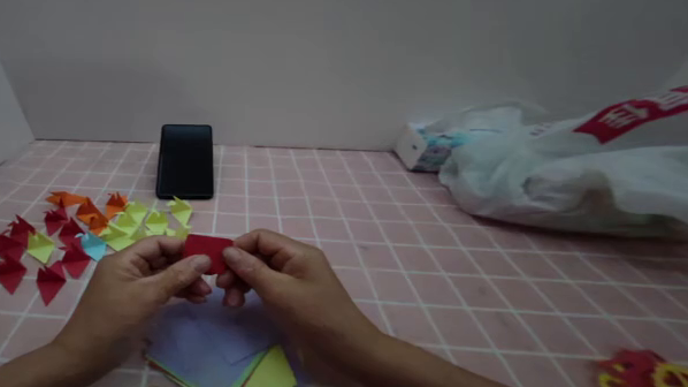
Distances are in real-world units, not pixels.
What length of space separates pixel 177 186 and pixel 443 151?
383 millimetres

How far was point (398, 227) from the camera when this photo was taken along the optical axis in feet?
1.619

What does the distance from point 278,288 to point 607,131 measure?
480 mm

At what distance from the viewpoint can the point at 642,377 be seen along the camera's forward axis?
1.246ft

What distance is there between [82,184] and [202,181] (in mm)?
178

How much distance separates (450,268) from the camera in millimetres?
450

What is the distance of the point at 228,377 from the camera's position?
25.3cm

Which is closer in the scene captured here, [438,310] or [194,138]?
[438,310]

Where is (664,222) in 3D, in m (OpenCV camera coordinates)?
(0.325, 0.044, 0.570)

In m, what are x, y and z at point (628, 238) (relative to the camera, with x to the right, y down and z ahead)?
(0.299, 0.069, 0.574)

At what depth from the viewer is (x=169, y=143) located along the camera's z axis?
0.472 meters

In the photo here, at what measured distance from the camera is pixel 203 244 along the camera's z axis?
25.8 centimetres

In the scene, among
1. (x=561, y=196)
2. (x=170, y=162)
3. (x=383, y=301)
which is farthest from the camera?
(x=561, y=196)

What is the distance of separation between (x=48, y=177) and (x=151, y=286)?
375 millimetres

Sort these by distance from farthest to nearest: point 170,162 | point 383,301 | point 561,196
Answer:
point 561,196 → point 170,162 → point 383,301

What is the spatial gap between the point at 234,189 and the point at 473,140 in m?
0.334

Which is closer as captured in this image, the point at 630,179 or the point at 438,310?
the point at 438,310

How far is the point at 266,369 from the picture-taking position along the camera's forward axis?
26.8 centimetres

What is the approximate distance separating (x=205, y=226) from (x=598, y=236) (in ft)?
1.505

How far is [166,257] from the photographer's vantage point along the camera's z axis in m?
0.253

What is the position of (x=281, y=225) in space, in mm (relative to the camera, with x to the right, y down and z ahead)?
(-74, 52, 446)

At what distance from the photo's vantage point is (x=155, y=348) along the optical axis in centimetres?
25.4
